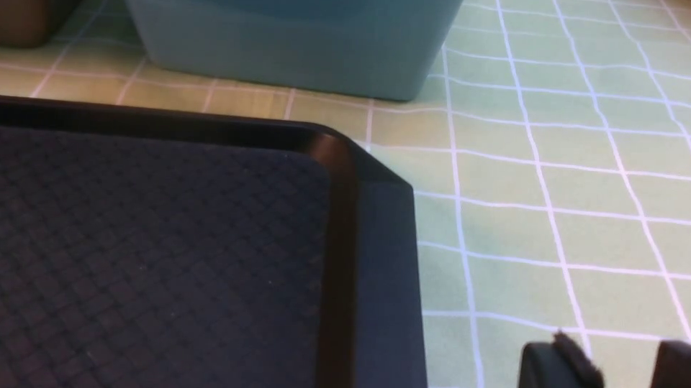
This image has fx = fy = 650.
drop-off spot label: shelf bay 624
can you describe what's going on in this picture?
a black tray with a textured base sits on the left of a light green cloth with a pale grid pattern. behind it is the lower part of a blue-grey container, with a bit of something brown in the top left corner. dark gripper tips poke in at the bottom right.
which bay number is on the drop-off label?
bay 624
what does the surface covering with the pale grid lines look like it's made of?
fabric, probably a tablecloth
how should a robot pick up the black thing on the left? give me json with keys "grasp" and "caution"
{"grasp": "grip the raised rim at the edge", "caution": "keep it level and avoid bumping the container behind it"}
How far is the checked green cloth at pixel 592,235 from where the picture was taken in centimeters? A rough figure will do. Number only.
32
